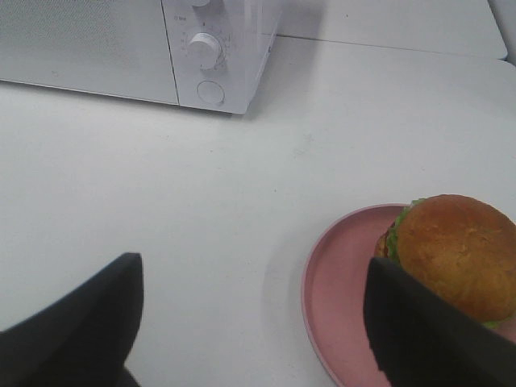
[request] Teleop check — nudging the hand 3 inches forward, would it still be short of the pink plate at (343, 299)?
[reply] Yes
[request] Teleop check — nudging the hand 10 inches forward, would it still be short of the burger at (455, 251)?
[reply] No
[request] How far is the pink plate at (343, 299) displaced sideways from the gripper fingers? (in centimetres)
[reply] Right 8.1 centimetres
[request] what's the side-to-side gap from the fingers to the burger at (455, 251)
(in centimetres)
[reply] Right 13.9 centimetres
